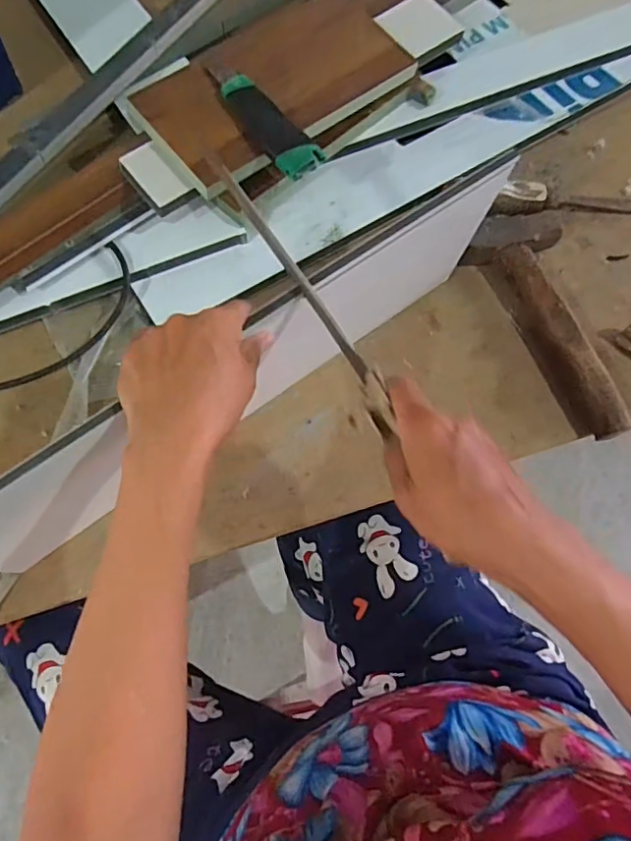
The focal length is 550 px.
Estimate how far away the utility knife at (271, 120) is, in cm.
51.8
